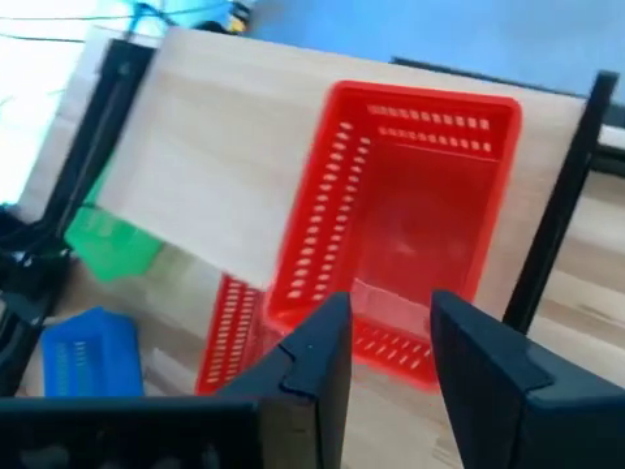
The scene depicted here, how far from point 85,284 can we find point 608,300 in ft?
2.213

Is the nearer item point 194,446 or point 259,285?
point 194,446

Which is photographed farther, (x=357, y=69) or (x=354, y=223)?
(x=357, y=69)

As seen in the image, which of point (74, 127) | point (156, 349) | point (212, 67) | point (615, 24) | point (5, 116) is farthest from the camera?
point (5, 116)

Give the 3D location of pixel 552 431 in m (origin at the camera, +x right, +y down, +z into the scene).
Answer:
(0.031, 0.025, 0.050)

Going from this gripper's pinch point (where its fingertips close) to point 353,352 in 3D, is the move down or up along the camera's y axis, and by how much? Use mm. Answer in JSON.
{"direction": "down", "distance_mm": 45}

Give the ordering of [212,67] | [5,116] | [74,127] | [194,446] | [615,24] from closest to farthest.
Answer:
[194,446]
[212,67]
[74,127]
[615,24]
[5,116]

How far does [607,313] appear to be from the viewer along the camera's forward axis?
34.1 centimetres

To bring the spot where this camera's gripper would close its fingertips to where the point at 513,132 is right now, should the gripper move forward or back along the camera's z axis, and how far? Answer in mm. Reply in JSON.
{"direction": "forward", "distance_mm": 94}

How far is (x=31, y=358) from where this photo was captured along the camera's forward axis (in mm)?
685

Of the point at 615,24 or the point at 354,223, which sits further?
the point at 615,24

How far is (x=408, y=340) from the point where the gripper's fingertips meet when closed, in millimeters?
157

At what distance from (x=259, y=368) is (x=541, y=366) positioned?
0.044m

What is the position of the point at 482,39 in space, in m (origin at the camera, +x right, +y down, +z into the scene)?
(0.534, -0.611, 1.270)

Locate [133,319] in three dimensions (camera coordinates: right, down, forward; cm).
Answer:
(-24.3, 11.7, 59.9)

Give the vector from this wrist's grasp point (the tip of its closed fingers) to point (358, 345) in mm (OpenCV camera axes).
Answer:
(6, 45, 131)

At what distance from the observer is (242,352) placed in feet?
1.640

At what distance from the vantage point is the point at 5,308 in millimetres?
704

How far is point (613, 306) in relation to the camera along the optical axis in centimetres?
34.0

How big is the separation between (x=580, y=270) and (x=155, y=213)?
39.1 centimetres

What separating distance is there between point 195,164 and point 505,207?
26.7 cm

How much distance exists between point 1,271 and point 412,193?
2.021ft

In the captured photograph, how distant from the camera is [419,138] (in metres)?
0.273

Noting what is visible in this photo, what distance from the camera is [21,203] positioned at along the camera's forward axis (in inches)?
29.59

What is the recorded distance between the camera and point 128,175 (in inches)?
16.92

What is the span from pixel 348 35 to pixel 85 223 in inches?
48.27

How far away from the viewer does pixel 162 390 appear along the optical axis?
0.554 m
